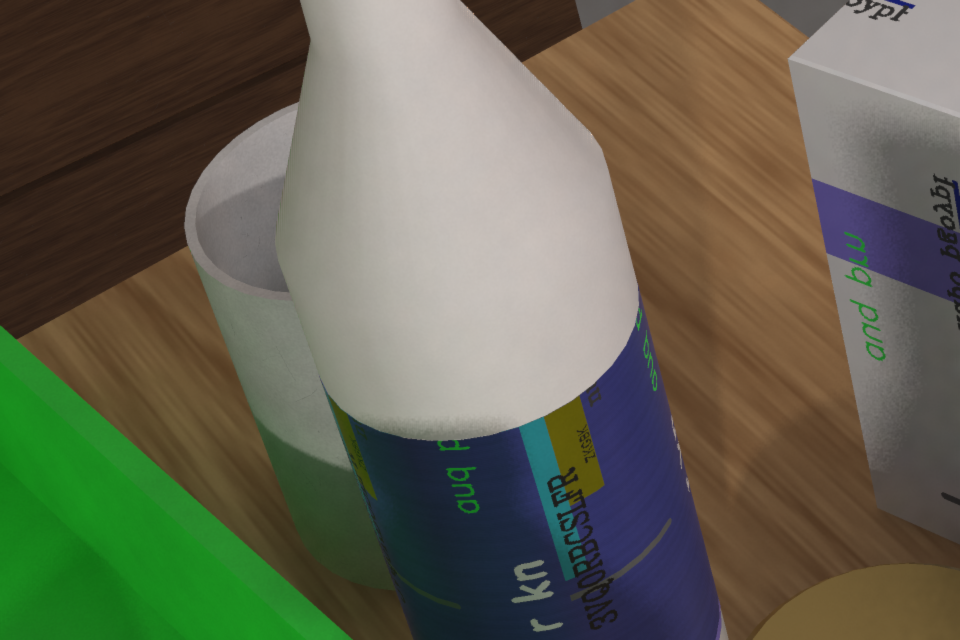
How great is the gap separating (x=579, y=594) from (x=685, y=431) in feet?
0.57

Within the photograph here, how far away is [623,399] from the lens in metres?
0.69

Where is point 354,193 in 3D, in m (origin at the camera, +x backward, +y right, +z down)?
(-0.651, -0.026, -0.027)

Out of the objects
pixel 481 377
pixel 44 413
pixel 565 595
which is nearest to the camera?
pixel 481 377

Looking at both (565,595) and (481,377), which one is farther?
(565,595)

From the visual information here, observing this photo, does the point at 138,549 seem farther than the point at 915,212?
Yes

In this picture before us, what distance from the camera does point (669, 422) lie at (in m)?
0.72

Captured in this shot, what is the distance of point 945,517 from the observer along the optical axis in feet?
2.70

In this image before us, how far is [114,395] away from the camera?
95.0cm

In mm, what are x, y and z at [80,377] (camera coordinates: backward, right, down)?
(-960, -124, 18)

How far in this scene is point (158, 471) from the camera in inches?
31.78

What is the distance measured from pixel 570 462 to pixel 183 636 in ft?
0.68

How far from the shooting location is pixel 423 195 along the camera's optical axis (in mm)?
647

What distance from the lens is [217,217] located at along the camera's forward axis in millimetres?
841

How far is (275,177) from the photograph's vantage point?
85.7cm

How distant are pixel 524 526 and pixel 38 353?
31.5 cm

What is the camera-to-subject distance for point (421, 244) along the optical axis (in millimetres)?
651

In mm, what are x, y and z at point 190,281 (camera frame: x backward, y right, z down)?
(-983, -92, -12)

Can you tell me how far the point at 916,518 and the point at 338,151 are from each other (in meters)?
0.25

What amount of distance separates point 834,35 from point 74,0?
972mm

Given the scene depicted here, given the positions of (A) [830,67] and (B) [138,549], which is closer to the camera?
(A) [830,67]

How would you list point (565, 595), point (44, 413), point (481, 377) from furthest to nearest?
point (44, 413) > point (565, 595) > point (481, 377)

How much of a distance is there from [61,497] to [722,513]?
0.628ft
